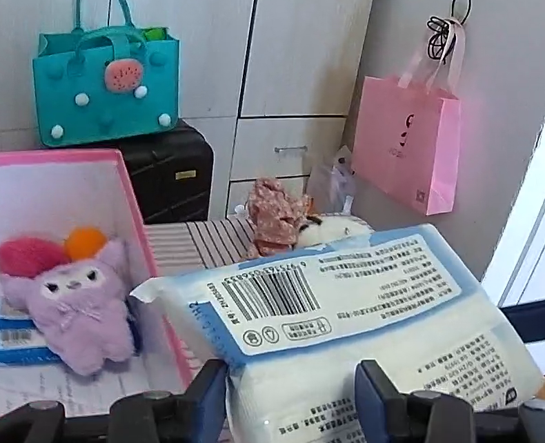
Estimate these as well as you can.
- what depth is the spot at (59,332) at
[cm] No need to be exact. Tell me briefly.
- Measured from the camera, the spot at (59,332) is 33 centimeters away.
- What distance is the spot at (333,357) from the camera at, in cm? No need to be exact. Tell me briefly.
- The z-distance from the camera to the spot at (333,357) is 16 centimeters.
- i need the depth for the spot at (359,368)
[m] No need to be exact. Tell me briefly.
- The spot at (359,368) is at a depth of 0.14 meters.
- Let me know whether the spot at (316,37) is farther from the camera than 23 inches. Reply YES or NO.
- YES.
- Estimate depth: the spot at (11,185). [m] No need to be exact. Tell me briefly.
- From the lens, the spot at (11,185) is about 0.41 meters away.
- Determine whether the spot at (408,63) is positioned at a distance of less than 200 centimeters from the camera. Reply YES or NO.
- YES.
